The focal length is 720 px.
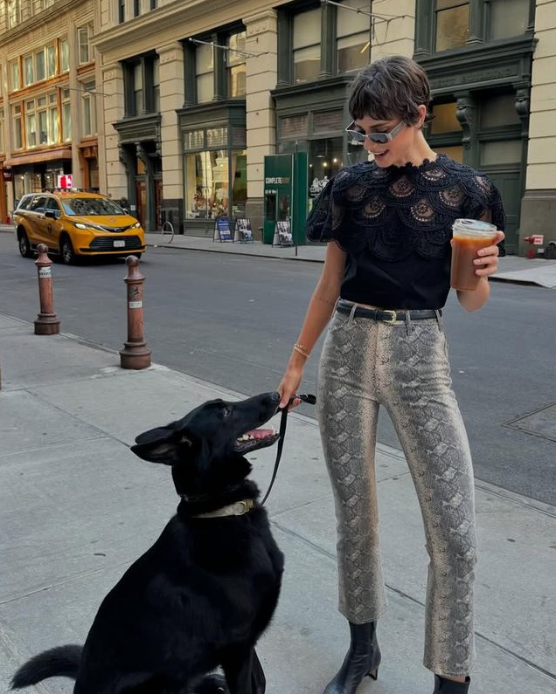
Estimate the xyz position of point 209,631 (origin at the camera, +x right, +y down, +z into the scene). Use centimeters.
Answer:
(-19, 79, 203)

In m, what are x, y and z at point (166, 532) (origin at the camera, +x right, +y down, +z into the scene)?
(-0.34, 0.57, 2.22)

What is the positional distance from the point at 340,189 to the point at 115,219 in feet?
55.7

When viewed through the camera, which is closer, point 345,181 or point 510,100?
point 345,181

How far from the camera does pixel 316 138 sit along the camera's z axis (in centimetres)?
2420

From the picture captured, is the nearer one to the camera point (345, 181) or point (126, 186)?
point (345, 181)

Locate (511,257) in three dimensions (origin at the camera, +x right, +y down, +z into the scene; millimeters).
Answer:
(6220, -2371, 19020)

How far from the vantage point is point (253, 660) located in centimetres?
228

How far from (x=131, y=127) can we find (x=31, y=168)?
1431 cm

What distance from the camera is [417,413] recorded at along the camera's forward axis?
220 cm

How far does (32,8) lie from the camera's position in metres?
43.7

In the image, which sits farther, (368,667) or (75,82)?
(75,82)

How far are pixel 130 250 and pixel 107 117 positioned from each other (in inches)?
752

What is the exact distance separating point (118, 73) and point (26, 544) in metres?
34.4

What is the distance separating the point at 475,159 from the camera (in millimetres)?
19782

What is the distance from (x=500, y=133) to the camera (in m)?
19.2

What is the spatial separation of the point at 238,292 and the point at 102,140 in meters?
25.8

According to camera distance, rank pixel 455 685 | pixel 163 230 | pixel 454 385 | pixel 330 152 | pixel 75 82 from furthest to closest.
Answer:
pixel 75 82 → pixel 163 230 → pixel 330 152 → pixel 454 385 → pixel 455 685

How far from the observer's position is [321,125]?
2411 centimetres

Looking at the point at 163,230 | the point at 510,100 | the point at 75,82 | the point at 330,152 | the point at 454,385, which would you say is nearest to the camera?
the point at 454,385

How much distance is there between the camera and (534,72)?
700 inches

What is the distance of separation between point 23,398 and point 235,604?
4562 mm

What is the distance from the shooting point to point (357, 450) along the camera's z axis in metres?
2.35
